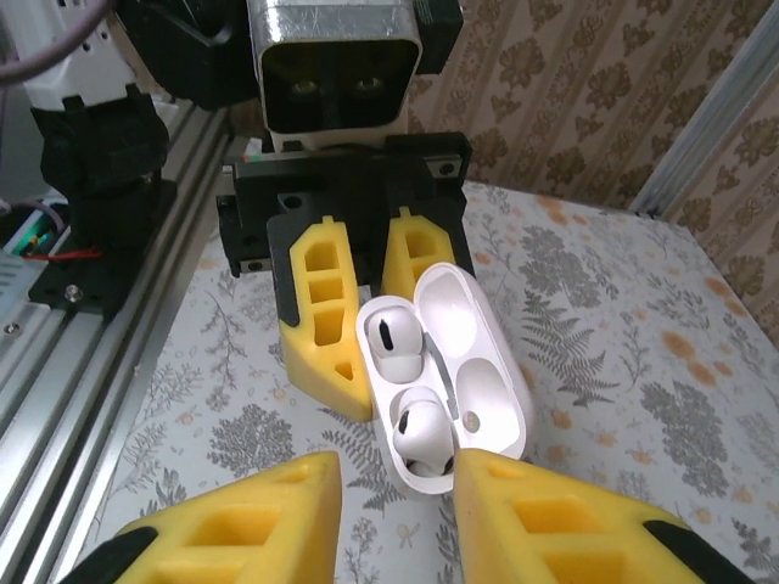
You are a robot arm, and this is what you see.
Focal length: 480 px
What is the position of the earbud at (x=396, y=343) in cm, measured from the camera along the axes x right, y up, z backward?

(0.1, -1.5, -13.4)

